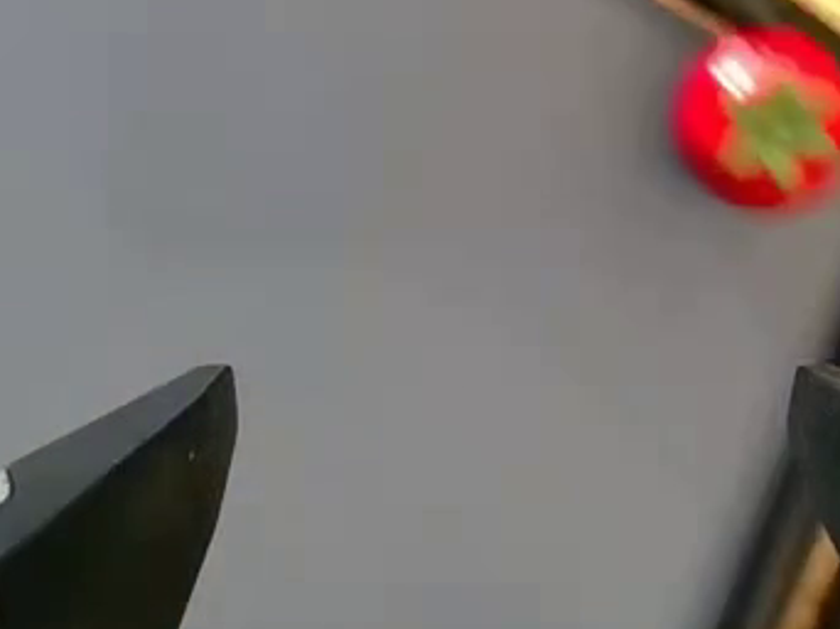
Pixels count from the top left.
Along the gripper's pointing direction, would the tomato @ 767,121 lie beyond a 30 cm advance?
Nope.

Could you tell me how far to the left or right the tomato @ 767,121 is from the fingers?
Right: 108 mm.

